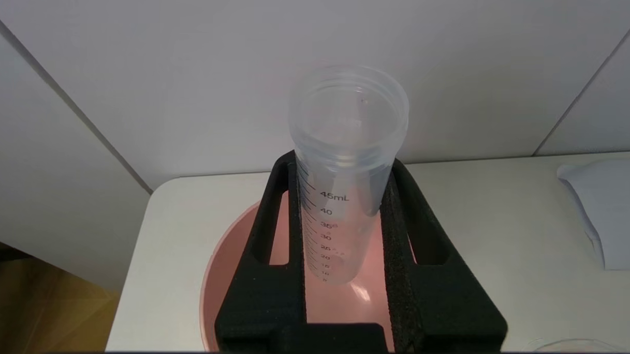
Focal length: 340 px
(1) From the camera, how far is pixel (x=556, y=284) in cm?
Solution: 26.4 centimeters
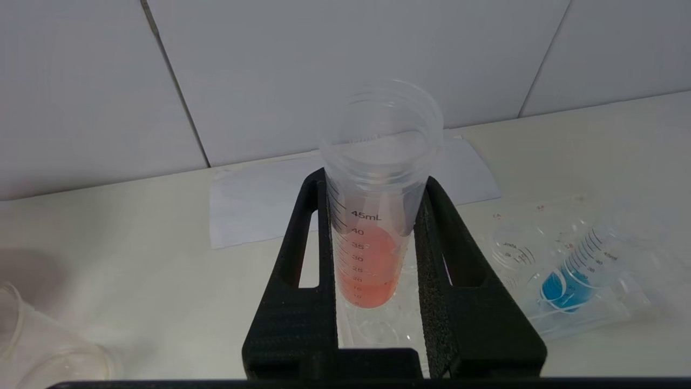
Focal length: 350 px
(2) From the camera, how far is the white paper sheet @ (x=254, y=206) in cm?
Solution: 35.9 centimeters
